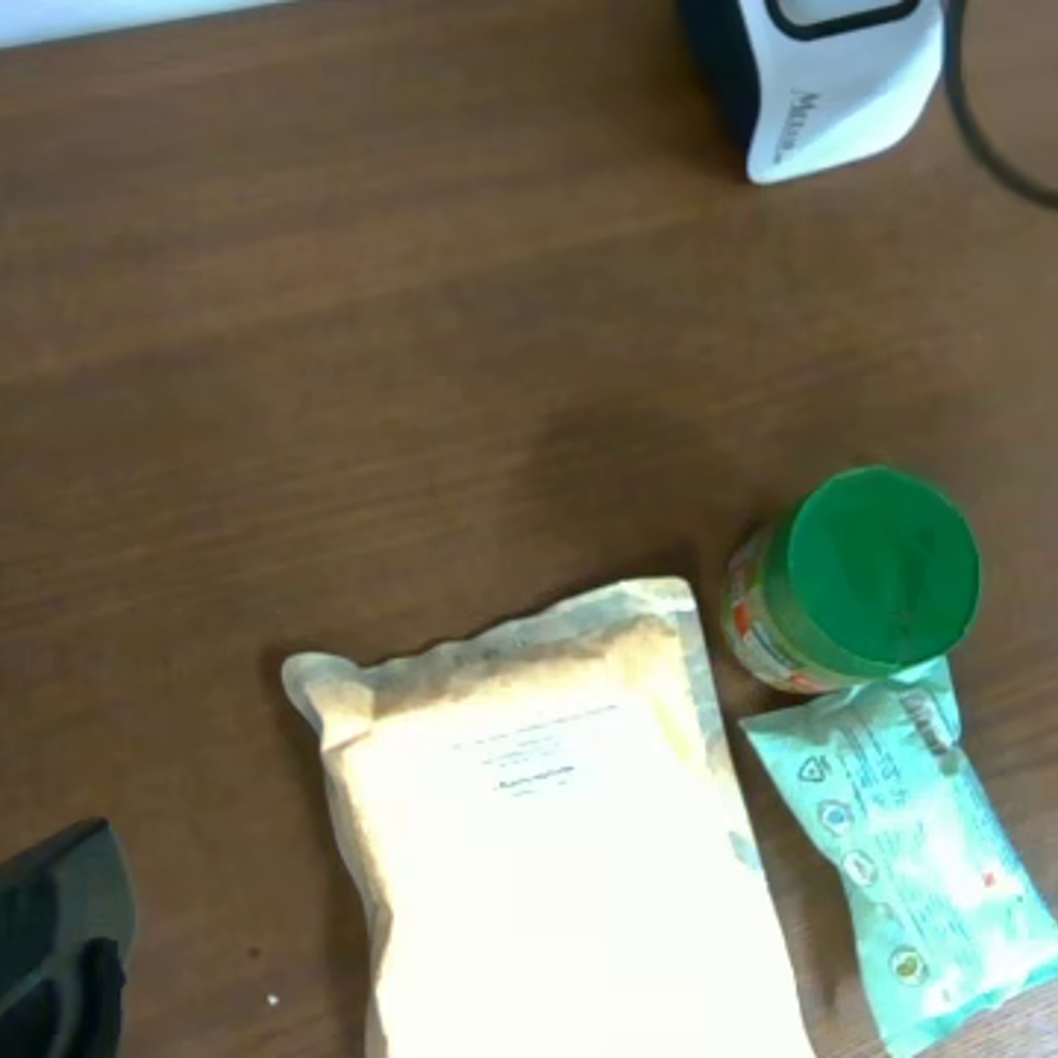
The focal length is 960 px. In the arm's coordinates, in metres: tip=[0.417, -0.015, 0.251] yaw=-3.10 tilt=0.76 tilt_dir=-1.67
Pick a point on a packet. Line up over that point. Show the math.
Packet: pixel (536, 797)
Going straight down, the gripper lands at: (509, 833)
Error right in the image: about 0.009 m
Error up in the image: about 0.012 m
Image right, in the arm's axes = (cos(yaw), sin(yaw)) = (cos(-3.10), sin(-3.10)) = (-0.999, -0.042)
Image up, in the arm's axes = (-sin(yaw), cos(yaw)) = (0.042, -0.999)
Move = error right * image right + error up * image up = 0.009 * (-0.999, -0.042) + 0.012 * (0.042, -0.999) = (-0.008, -0.012) m
Goal = tip + move = (0.417, -0.015) + (-0.008, -0.012) = (0.409, -0.027) m
Distance to move = sqrt((-0.008)^2 + (-0.012)^2) = 0.014 m
Lined up to begin with (within 0.02 m)? 0.014 < 0.02, so yes
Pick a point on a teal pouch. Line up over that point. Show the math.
Teal pouch: pixel (962, 941)
Going straight down, the gripper lands at: (509, 833)
Error right in the image: about 0.154 m
Error up in the image: about -0.034 m
Image right, in the arm's axes = (cos(yaw), sin(yaw)) = (cos(-3.10), sin(-3.10)) = (-0.999, -0.042)
Image up, in the arm's axes = (-sin(yaw), cos(yaw)) = (0.042, -0.999)
Move = error right * image right + error up * image up = 0.154 * (-0.999, -0.042) + (-0.034) * (0.042, -0.999) = (-0.155, 0.027) m
Goal = tip + move = (0.417, -0.015) + (-0.155, 0.027) = (0.262, 0.012) m
Distance to move = sqrt((-0.155)^2 + 0.027^2) = 0.157 m
Lined up to begin with (within 0.02 m)? 0.157 >= 0.02, so no
